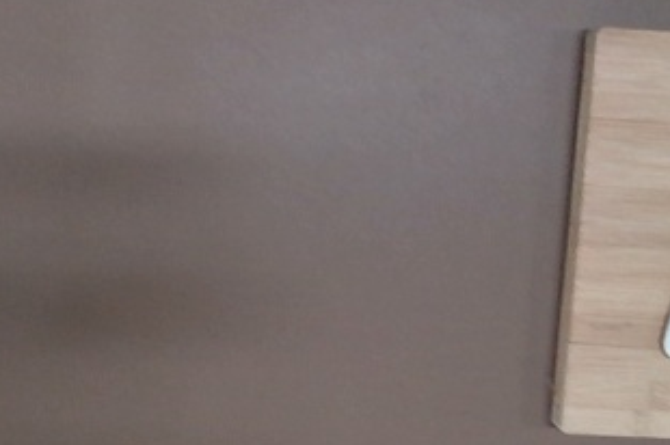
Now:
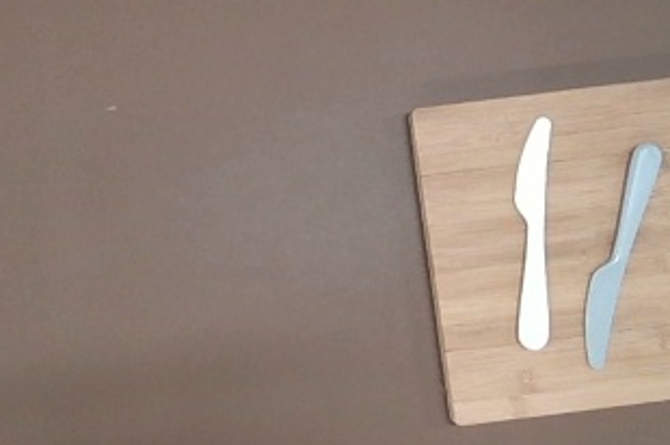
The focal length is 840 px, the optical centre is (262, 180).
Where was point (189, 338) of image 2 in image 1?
[249, 268]
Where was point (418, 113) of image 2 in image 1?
[604, 34]
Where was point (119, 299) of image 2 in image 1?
[168, 203]
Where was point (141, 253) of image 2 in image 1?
[206, 150]
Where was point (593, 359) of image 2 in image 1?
out of view
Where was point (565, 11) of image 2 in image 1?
out of view
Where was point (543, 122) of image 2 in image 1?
out of view
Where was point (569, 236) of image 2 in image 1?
out of view
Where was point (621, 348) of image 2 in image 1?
out of view
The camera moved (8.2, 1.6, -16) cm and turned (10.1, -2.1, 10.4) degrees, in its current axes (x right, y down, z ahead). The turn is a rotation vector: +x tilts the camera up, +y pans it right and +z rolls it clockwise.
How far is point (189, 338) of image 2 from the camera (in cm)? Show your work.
Match in image 1: (249, 268)
Lens distortion: small
Without the rotation = (249, 268) rotated by (-10.1, 2.1, -10.4) degrees = (310, 420)
Parallax in x = 310 − 189 = 121 px
Pixels from centre = 310 − 262 = 48 px
Depth = (focal length × move right − pixels from centre × move ahead) / parallax = (840 × 8.2 − 48 × (-16)) / 121 = (6888 − (-768)) / 121 = 7656 / 121 = 63.3 cm
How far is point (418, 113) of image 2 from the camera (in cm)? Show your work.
Match in image 1: (604, 34)
Lens distortion: small
Without the rotation = (604, 34) rotated by (-10.1, 2.1, -10.4) degrees = (614, 120)
Parallax in x = 614 − 418 = 196 px
Pixels from centre = 614 − 262 = 352 px
Depth = (focal length × move right − pixels from centre × move ahead) / parallax = (840 × 8.2 − 352 × (-16)) / 196 = (6888 − (-5632)) / 196 = 12520 / 196 = 63.9 cm
